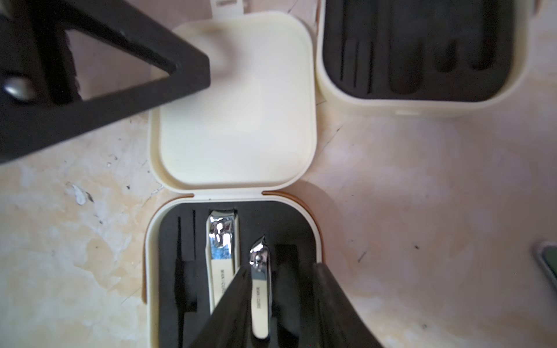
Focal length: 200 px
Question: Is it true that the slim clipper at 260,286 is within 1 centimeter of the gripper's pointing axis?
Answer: Nope

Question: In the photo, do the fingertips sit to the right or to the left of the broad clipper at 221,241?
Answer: right

